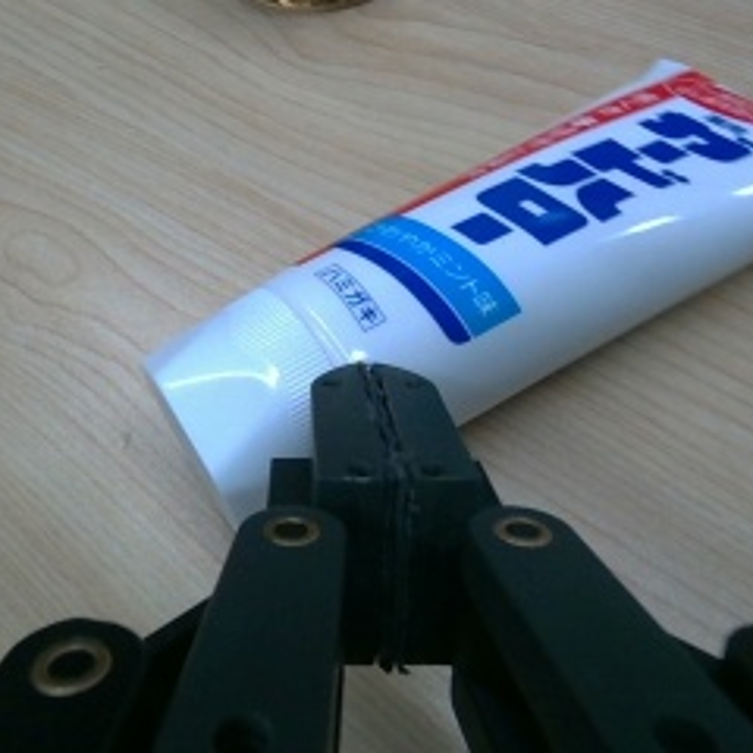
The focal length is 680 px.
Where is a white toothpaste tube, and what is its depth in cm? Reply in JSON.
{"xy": [679, 180], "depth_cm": 13.4}
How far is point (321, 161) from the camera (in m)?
0.178
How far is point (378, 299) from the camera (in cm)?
12.5
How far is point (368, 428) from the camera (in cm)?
8.6
